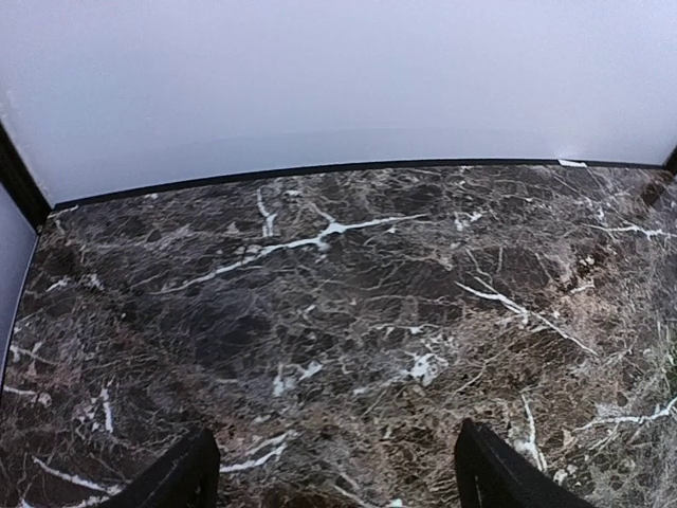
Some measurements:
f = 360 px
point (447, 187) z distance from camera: 41.3 centimetres
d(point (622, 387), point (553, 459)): 11.8 centimetres
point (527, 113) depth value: 42.4 centimetres
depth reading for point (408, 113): 40.4 centimetres
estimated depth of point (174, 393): 26.0 centimetres
